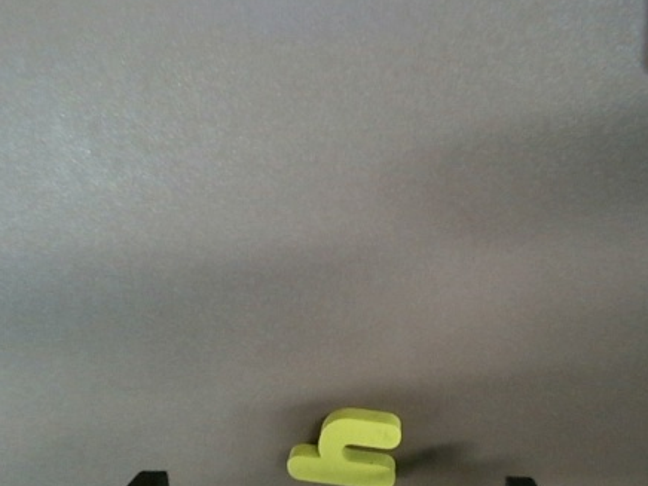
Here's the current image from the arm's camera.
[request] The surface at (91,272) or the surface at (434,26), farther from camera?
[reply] The surface at (91,272).
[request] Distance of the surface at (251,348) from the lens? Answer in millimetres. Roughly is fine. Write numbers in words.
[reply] One hundred seventy-seven millimetres.
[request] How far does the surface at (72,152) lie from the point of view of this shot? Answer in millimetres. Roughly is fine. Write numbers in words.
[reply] One hundred seventy-six millimetres.
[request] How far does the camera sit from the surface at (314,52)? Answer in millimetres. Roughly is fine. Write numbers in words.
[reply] One hundred sixty-one millimetres.
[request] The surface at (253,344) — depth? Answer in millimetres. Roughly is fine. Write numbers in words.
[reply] One hundred seventy-seven millimetres.
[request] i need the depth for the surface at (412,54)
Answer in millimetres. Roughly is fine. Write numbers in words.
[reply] One hundred fifty-seven millimetres.
